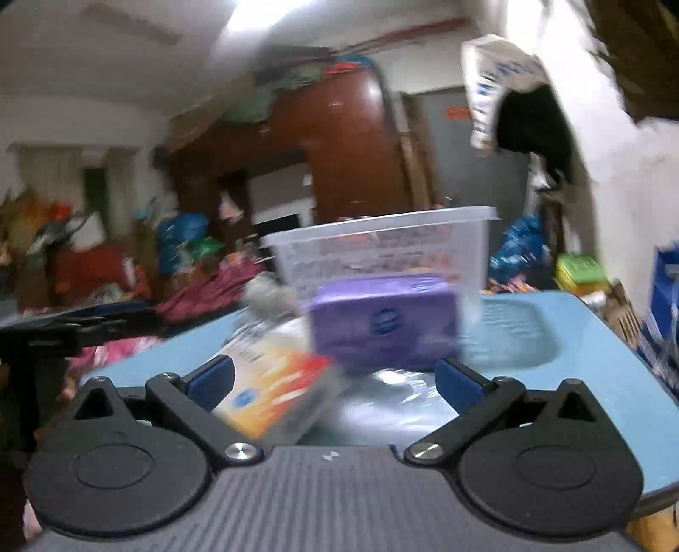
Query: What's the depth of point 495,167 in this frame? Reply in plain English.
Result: Estimated at 2.35 metres.
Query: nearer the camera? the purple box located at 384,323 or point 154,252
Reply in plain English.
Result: The purple box located at 384,323.
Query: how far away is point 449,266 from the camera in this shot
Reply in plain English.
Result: Approximately 0.31 metres.
